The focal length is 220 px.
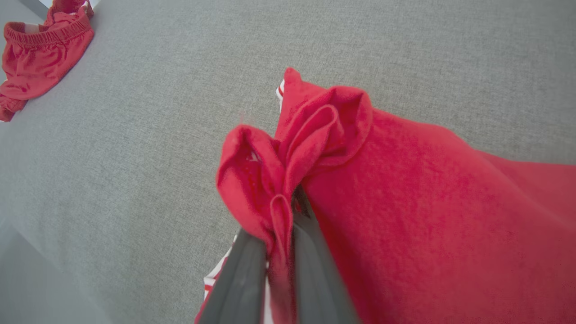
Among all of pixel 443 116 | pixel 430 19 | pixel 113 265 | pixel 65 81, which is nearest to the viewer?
pixel 443 116

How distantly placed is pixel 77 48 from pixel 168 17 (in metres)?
0.161

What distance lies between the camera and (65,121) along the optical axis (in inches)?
10.36

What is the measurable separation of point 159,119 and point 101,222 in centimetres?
11.3

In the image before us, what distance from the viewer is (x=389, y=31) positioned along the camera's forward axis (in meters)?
0.175

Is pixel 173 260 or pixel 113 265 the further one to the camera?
pixel 113 265

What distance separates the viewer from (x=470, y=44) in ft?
0.506

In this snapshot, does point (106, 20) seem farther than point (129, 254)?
Yes

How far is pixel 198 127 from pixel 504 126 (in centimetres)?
22.1

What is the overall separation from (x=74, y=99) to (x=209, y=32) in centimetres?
20.1

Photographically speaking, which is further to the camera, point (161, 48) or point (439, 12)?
point (161, 48)

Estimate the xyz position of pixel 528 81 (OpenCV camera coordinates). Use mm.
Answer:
(157, -63, 136)

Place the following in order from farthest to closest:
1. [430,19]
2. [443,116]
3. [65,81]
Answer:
[65,81] → [430,19] → [443,116]

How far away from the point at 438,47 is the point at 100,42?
41.4cm

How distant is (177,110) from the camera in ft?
0.675

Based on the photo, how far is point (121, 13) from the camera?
0.312 m

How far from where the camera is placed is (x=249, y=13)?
226 mm

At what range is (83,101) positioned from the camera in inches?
10.30

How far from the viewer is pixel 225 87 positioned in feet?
0.649

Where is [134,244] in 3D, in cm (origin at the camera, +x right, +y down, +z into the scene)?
(-13.4, 5.7, 18.9)

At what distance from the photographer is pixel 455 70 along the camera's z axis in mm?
150

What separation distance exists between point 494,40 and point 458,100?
0.200 feet

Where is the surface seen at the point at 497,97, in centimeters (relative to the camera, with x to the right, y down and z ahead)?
(13.6, -5.2, 13.7)
